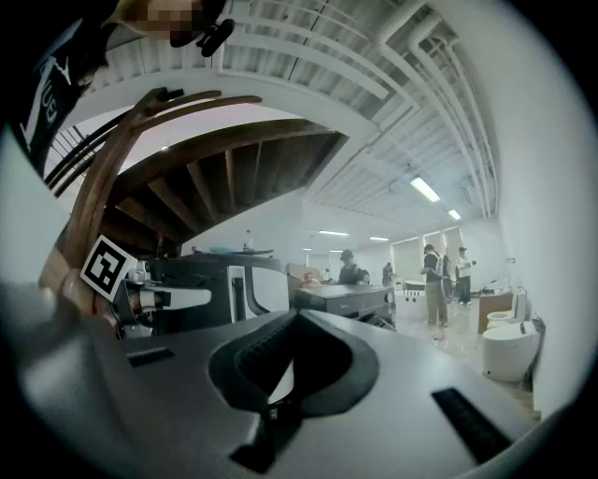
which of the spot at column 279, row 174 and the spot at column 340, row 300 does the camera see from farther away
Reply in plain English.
My answer is the spot at column 279, row 174.

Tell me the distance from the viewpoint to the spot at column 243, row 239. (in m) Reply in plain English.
Estimated at 1.90 metres.

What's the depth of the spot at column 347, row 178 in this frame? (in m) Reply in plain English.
2.38 metres from the camera.

